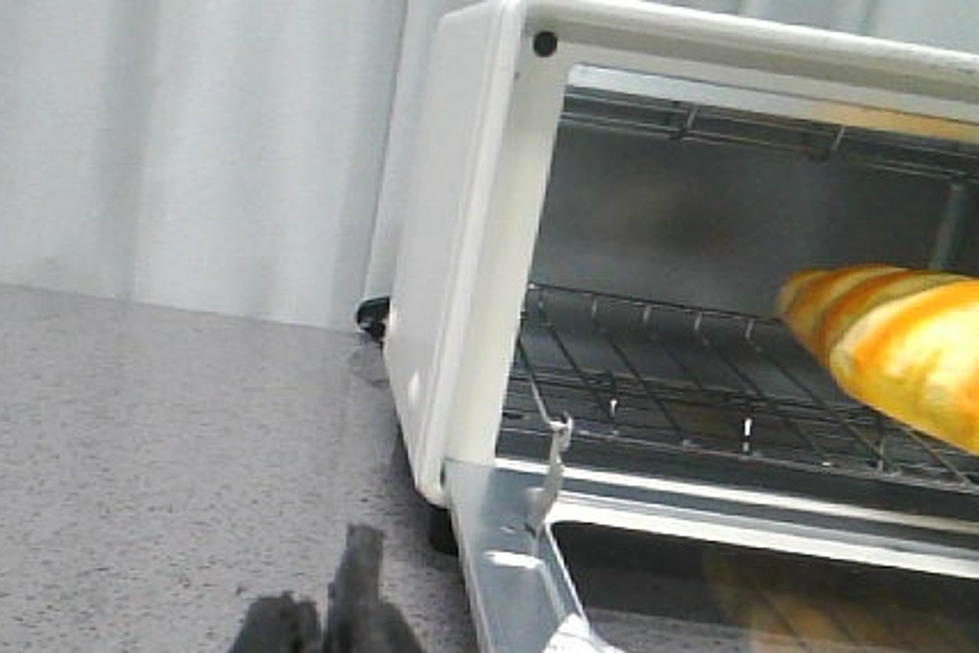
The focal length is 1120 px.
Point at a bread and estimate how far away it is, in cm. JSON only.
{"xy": [959, 356], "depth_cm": 38.4}
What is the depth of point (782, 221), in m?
0.616
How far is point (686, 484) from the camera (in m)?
0.424
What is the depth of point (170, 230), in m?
0.765
